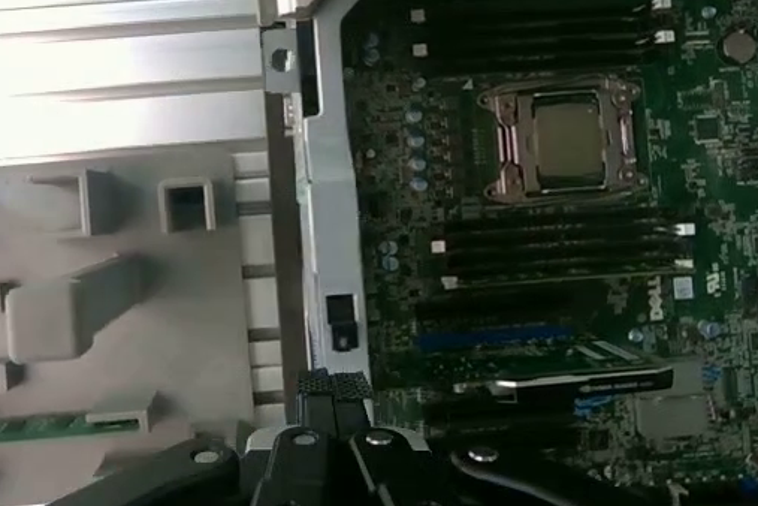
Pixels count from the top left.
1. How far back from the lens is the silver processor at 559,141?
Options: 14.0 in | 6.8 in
14.0 in
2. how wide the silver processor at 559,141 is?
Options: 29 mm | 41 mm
41 mm
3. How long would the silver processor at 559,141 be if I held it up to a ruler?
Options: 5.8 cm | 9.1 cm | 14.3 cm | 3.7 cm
5.8 cm
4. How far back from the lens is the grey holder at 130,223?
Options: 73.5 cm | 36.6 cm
36.6 cm
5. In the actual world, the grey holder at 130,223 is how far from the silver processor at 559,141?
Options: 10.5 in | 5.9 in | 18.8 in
10.5 in
